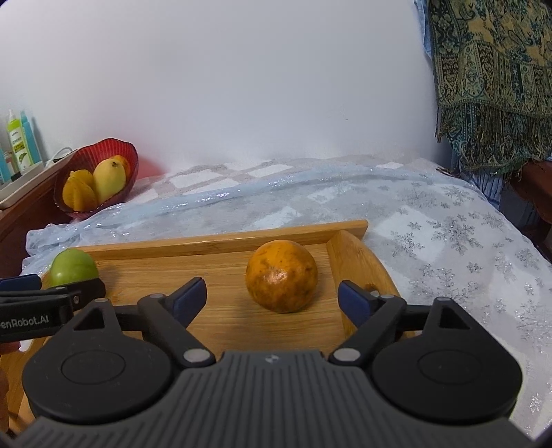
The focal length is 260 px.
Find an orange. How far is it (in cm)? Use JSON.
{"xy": [281, 276], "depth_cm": 16.7}
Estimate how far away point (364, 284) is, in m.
0.177
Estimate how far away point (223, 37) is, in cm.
44.0
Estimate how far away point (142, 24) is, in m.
0.406
